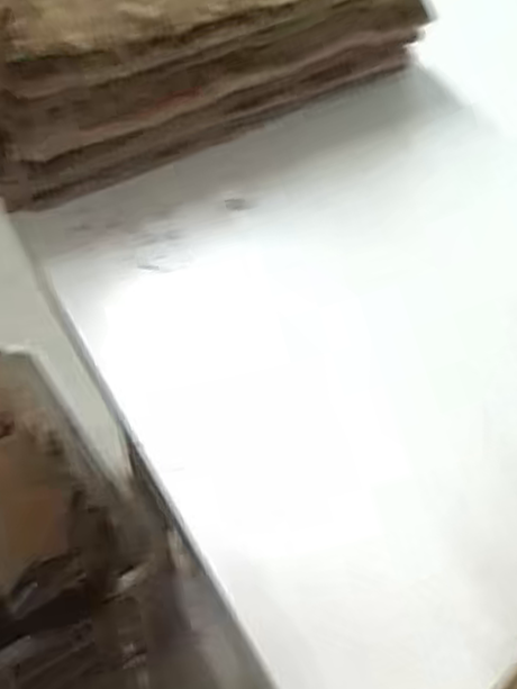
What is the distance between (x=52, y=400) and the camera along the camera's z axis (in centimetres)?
115.2

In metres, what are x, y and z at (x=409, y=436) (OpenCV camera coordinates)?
(0.117, 0.070, 0.664)

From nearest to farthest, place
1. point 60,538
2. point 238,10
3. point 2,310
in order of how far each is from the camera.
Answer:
1. point 238,10
2. point 60,538
3. point 2,310

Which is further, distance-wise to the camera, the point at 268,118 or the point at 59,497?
the point at 59,497

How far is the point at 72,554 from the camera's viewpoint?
0.873 metres

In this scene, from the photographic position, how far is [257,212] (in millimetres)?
557

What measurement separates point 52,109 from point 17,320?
107.6 cm

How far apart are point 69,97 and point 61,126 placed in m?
0.018

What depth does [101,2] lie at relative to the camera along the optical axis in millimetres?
507

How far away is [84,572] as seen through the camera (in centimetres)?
87.5

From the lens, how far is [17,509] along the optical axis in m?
0.907

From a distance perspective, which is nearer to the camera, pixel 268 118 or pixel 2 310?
pixel 268 118

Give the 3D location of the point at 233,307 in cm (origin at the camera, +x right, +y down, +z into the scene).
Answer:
(-1.7, -2.6, 59.1)

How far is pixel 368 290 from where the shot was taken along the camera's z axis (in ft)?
1.988

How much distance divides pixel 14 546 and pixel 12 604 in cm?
5.4

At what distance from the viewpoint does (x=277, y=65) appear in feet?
1.866

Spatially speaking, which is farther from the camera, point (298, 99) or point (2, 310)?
point (2, 310)

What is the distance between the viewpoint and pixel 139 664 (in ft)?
3.555

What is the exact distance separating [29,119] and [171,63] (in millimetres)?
96

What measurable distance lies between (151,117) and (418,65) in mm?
254

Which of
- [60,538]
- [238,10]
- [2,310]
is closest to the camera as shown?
[238,10]

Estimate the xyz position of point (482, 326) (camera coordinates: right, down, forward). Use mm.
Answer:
(164, -13, 622)

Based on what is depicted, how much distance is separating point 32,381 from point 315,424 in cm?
60.2
